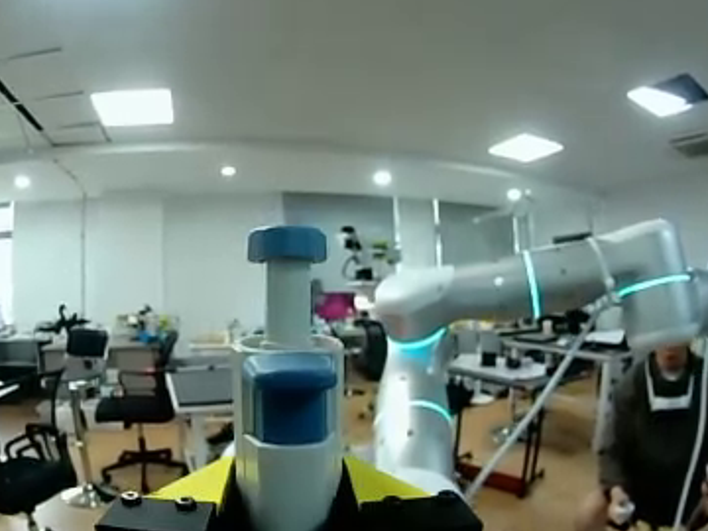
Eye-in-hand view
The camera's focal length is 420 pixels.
Input: Along the optical axis, what's the offset from the surface at x=179, y=246 to the surface at x=533, y=209?
Output: 0.91 m
Input: Along the optical axis, what's the offset from the surface at x=441, y=415 to the surface at x=354, y=400?
Output: 3.86 m
Input: Along the optical axis, what's the offset from the surface at x=205, y=34 to the surface at x=10, y=335?
Output: 1.67 m
Input: How far back from the lens is the surface at x=95, y=205?
Output: 4.48 m
